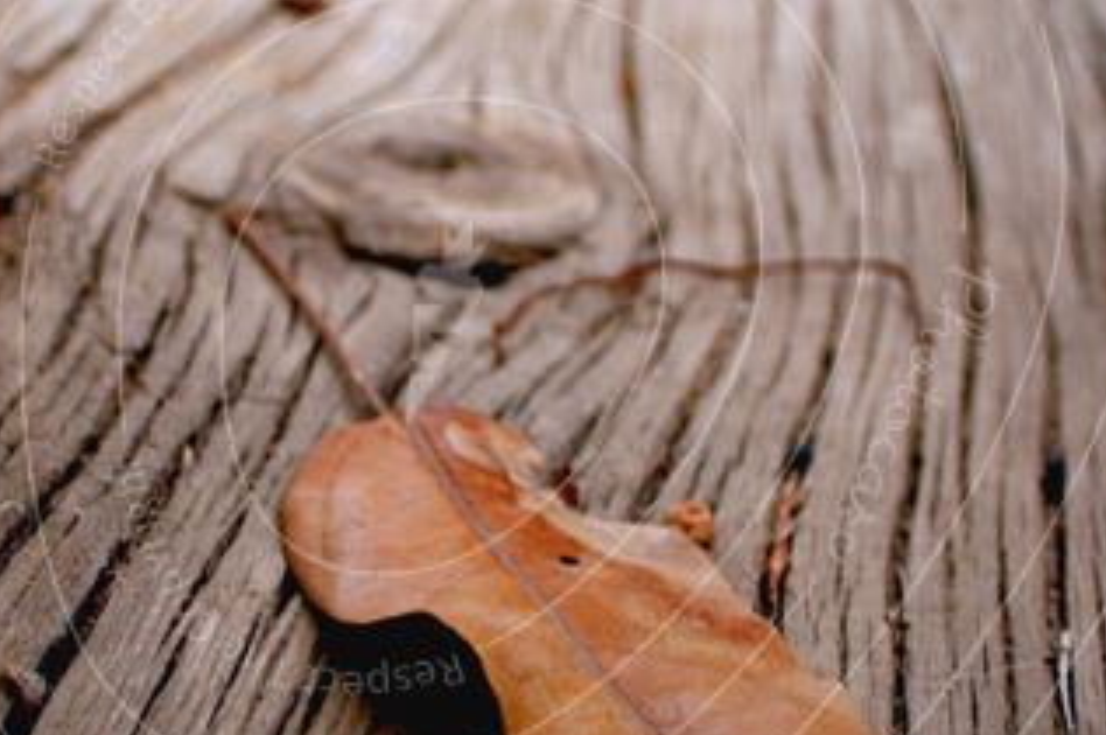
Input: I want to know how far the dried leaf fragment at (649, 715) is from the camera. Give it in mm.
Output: 118 millimetres
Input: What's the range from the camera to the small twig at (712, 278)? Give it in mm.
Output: 167 millimetres
